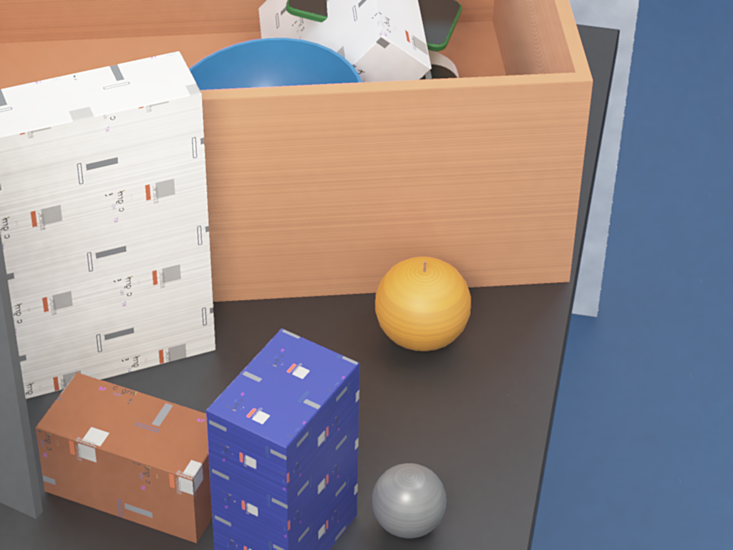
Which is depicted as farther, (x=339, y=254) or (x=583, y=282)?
(x=583, y=282)

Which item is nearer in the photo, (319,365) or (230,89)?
(319,365)

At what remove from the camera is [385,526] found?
1472 millimetres

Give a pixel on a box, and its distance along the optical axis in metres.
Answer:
(128, 456), 1.451 metres

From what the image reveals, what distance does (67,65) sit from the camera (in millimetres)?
1922

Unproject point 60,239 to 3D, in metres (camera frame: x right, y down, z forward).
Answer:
(-0.235, -0.027, 1.496)

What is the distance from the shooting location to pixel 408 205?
1629 millimetres

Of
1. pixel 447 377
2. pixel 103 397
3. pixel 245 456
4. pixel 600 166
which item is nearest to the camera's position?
pixel 245 456

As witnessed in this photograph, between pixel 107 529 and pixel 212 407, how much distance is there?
19.4 cm

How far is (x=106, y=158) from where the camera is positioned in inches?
57.52

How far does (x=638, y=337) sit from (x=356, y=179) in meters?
1.063

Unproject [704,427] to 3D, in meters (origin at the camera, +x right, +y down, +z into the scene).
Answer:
(0.429, 0.194, 2.470)

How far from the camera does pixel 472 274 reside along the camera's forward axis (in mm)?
1690

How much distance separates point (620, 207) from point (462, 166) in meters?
1.209

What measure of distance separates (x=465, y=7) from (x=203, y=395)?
0.575 meters

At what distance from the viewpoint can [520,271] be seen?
169.4cm

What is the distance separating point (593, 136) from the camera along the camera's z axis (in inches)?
73.10

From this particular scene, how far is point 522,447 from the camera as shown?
1.564m
